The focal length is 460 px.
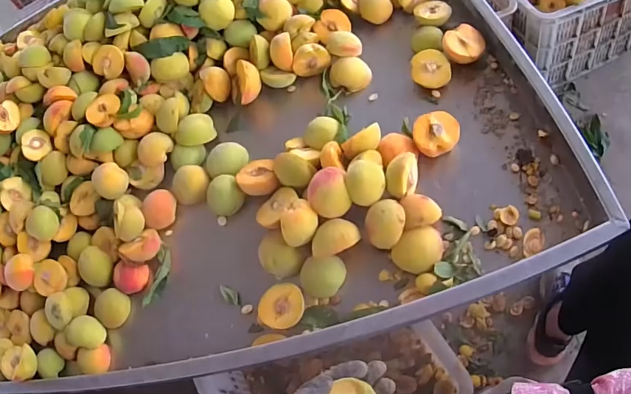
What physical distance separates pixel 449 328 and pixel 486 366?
0.371 feet

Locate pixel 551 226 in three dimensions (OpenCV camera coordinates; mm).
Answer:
(302, 44, 527)

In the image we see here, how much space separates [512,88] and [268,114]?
1.335 ft

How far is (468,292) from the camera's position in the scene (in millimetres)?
480

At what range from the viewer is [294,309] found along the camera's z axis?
534mm

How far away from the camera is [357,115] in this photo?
0.683 m

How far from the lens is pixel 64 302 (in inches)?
23.09

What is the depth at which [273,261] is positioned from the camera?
57.7cm

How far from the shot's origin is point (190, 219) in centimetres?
67.2

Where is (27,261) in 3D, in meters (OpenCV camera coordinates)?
(-0.460, 0.116, 0.621)

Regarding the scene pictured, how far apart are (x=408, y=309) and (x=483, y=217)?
0.166 meters

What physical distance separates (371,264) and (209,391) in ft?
1.067

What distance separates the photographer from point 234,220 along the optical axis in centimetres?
65.4

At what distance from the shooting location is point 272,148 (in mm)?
790

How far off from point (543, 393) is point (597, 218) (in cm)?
29.8

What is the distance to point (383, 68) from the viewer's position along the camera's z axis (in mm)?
720

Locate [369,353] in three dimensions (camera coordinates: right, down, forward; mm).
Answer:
(87, 252, 695)
